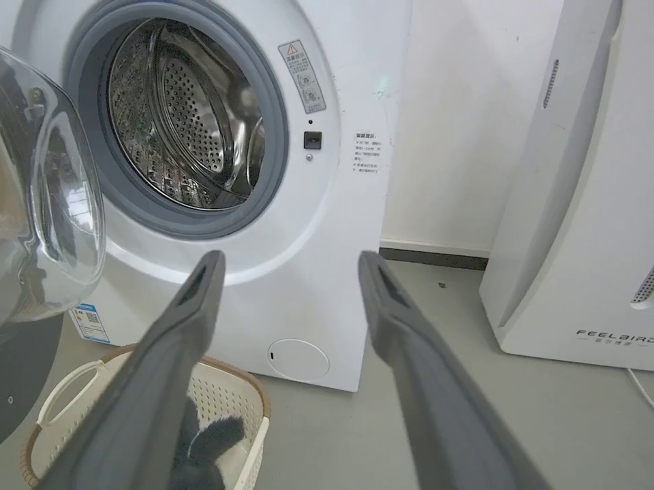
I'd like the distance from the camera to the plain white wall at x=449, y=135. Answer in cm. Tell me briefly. It's roughly 86.0 centimeters from the lens.
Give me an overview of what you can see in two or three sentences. A white front-loading machine with a metal drum stands on a grey floor against a white wall, with a light-coloured basket in front of it holding something dark and soft. Another white appliance stands to the right. Two grey gripper fingers reach in from the bottom of the view.
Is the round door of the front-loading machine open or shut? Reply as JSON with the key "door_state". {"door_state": "open"}
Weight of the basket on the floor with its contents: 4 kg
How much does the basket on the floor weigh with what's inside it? It weighs 4 kg.
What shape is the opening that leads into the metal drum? The opening is round.
